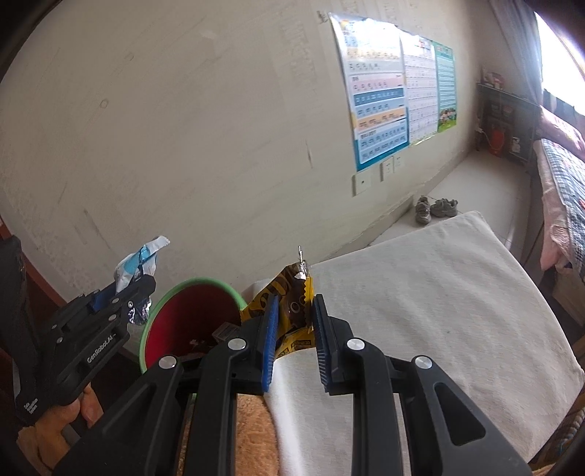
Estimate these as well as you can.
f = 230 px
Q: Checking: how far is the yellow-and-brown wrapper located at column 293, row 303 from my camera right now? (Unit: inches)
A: 4.6 in
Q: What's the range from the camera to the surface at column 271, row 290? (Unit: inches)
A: 4.9 in
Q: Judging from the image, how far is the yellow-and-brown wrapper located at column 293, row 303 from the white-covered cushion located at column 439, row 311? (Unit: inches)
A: 12.0 in
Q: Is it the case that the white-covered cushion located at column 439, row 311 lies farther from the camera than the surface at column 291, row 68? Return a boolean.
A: false
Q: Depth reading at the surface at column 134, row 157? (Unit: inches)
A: 14.2 in
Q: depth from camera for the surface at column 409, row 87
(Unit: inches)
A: 27.5 in
